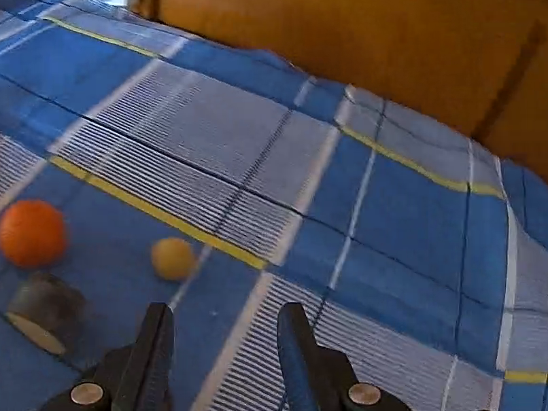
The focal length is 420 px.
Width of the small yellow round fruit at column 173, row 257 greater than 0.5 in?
Yes.
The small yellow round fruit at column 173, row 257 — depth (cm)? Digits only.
23
